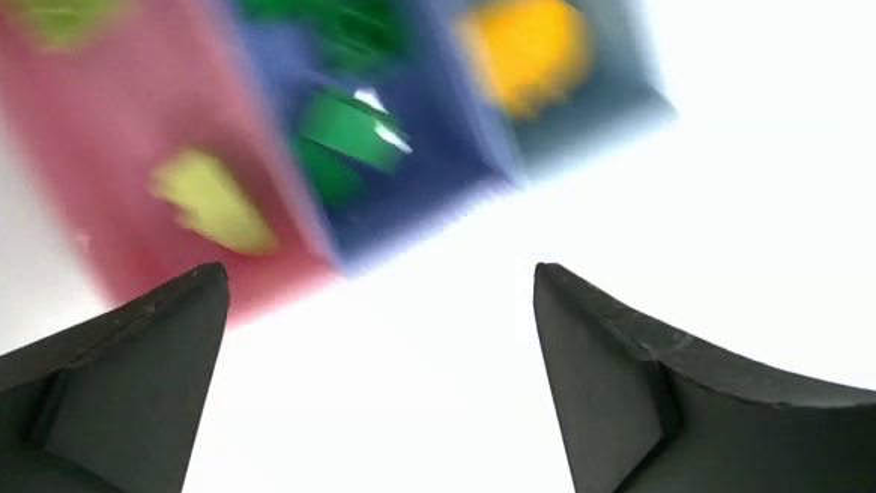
Distance from the fingertips to the yellow lego at (193, 181): 11 cm.
The pink tray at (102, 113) has a depth from the camera of 25 cm.
Laterally, the pink tray lies away from the gripper tips by 12 cm to the left.
